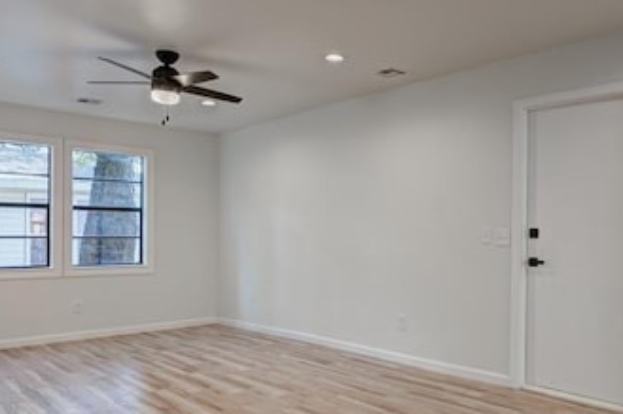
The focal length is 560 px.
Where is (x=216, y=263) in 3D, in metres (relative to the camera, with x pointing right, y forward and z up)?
(-1.28, 8.13, -0.82)

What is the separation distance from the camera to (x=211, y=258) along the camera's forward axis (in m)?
8.10

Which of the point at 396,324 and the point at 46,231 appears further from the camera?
the point at 46,231

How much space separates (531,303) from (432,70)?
2.18 metres

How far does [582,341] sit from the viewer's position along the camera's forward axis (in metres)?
3.89

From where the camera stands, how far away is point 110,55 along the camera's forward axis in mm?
4794

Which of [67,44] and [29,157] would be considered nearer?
[67,44]

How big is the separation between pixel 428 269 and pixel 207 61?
104 inches

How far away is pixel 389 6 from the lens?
3.55 meters

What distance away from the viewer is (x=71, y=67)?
5.13m

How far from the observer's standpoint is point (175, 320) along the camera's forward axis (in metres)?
7.76

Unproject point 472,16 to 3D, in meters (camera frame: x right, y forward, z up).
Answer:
(1.07, 3.63, 1.25)

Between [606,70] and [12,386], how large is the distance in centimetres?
525

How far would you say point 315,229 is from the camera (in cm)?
640

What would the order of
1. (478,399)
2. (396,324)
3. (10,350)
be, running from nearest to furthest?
(478,399) < (396,324) < (10,350)

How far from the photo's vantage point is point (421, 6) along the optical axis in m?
3.52

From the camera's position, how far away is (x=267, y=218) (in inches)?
282

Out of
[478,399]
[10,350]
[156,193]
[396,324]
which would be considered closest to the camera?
[478,399]

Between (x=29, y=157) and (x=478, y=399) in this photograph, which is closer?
(x=478, y=399)

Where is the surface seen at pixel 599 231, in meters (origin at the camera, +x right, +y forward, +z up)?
(2.11, 3.85, -0.18)

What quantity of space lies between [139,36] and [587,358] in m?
4.04

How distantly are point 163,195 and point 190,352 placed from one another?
2472 millimetres

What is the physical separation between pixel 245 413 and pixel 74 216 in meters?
4.15
